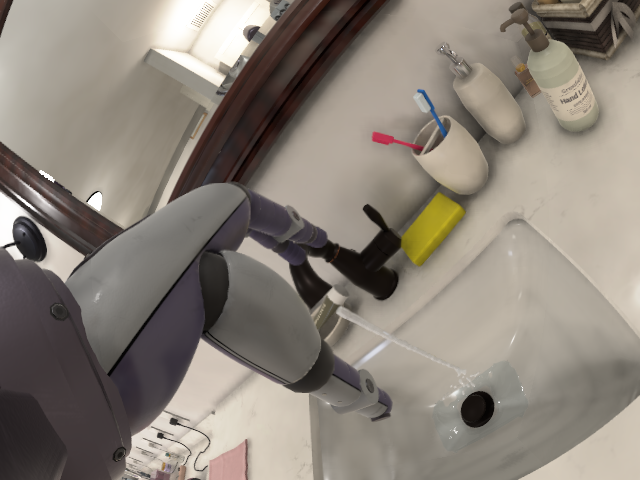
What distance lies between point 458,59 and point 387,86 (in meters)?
0.117

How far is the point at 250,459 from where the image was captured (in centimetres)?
51.1

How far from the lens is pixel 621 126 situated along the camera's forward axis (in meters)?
0.198

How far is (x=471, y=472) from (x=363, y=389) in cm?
35.1

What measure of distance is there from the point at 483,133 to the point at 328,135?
0.906 feet

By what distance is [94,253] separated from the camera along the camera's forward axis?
0.063 m

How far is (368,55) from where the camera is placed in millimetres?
368

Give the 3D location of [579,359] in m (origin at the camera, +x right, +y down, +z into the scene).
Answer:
(0.317, 0.146, 0.235)

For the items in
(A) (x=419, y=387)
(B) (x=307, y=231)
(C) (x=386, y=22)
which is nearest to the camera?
(B) (x=307, y=231)

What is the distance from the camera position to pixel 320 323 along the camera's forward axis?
0.511m

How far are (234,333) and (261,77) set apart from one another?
373mm

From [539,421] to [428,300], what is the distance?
0.247 meters

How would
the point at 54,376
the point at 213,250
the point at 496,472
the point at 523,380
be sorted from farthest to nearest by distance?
the point at 523,380
the point at 496,472
the point at 213,250
the point at 54,376

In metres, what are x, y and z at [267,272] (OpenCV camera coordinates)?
(-0.016, 0.010, 0.090)

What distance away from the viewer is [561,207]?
0.840 feet

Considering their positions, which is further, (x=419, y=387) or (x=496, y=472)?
(x=419, y=387)

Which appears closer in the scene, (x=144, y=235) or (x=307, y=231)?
(x=144, y=235)

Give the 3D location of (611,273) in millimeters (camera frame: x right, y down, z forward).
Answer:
(274, 31, 175)

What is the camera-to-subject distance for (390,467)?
37.2cm

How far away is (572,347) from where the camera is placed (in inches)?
9.89

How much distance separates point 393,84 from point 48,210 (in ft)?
2.293

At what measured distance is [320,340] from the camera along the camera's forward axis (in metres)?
0.104

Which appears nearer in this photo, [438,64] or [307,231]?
[307,231]
